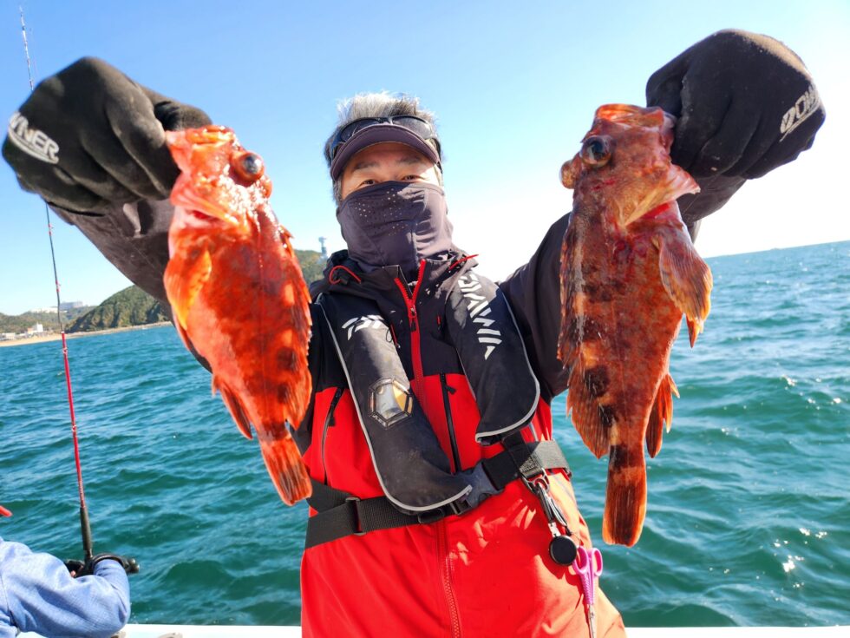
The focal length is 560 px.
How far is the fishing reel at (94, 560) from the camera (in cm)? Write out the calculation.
Opposite edges: (65, 565), (138, 562)
True size ~ 16.0 cm
Size in the image = sqrt((138 - 65)**2 + (565 - 562)**2) = 73 px
Depth = focal length * true size / size in the image = 560 * 16.0 / 73 = 122.7 cm
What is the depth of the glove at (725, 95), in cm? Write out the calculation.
Opposite edges: (671, 156), (815, 84)
True size ~ 13.4 cm
Size in the image = sqrt((815 - 671)**2 + (156 - 84)**2) = 161 px
Depth = focal length * true size / size in the image = 560 * 13.4 / 161 = 46.6 cm
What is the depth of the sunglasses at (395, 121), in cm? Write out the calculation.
Opposite edges: (332, 140), (440, 141)
True size ~ 17.8 cm
Size in the image = sqrt((440 - 332)**2 + (141 - 140)**2) = 108 px
Depth = focal length * true size / size in the image = 560 * 17.8 / 108 = 92.3 cm
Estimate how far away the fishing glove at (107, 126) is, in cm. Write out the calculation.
Opposite edges: (20, 105), (174, 182)
True size ~ 14.1 cm
Size in the image = sqrt((174 - 20)**2 + (182 - 105)**2) = 172 px
Depth = focal length * true size / size in the image = 560 * 14.1 / 172 = 45.9 cm
